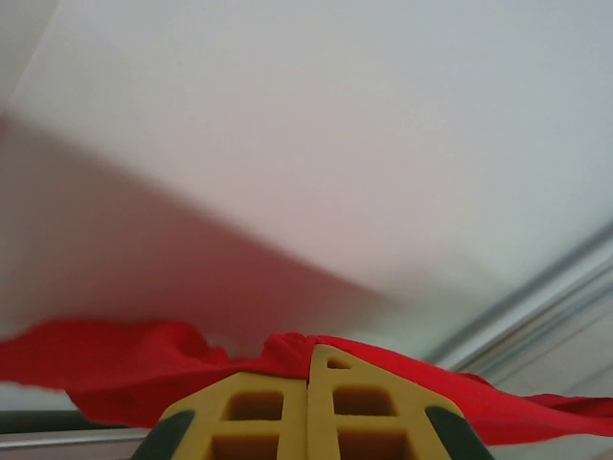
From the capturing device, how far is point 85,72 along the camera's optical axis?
0.268 m

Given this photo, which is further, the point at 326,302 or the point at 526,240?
the point at 526,240

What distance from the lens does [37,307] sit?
393 millimetres

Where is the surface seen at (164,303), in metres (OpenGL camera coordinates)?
(-0.169, -0.092, -0.454)

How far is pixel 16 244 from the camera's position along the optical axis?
0.339m

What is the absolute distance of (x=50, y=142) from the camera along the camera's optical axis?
291mm

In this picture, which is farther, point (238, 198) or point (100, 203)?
point (238, 198)

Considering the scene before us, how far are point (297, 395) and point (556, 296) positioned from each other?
90.2 centimetres

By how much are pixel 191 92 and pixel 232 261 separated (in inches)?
8.22

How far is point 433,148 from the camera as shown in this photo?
0.438m

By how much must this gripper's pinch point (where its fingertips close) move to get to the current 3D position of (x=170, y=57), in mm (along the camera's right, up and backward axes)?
(-100, 162, -186)

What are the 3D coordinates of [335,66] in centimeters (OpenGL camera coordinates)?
(2.9, 14.2, -32.8)

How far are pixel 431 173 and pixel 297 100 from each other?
0.712 ft

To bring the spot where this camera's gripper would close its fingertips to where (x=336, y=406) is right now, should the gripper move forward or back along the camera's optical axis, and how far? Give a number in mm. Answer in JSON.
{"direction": "back", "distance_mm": 23}

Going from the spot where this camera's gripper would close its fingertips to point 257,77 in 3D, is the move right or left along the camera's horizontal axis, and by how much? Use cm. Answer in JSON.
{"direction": "left", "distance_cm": 3.9}

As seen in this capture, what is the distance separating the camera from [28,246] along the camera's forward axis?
13.55 inches

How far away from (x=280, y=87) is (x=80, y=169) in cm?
18.3

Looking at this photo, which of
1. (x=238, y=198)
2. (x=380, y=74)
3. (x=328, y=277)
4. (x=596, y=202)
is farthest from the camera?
(x=596, y=202)

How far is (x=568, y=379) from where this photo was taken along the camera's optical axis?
732 mm

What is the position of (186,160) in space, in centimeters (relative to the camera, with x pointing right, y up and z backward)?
(-10.6, 6.1, -34.0)

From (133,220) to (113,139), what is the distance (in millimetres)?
89

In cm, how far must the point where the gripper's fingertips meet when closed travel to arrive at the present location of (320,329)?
55.2

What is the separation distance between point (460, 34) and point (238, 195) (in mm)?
265

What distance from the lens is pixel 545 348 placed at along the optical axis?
2.527ft

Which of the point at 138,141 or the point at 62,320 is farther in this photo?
the point at 62,320

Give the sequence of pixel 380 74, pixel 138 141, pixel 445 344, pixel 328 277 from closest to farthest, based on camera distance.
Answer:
pixel 138 141, pixel 380 74, pixel 328 277, pixel 445 344

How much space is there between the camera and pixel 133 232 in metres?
0.372
